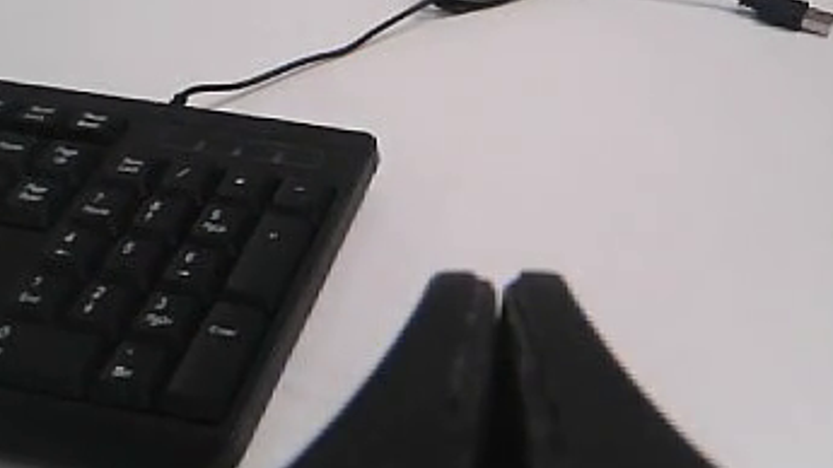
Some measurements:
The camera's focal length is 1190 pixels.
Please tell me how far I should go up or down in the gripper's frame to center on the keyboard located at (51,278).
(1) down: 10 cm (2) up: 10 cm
1
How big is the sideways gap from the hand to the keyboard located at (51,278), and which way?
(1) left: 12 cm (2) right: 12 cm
1
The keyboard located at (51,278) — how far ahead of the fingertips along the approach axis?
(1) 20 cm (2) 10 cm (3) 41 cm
1
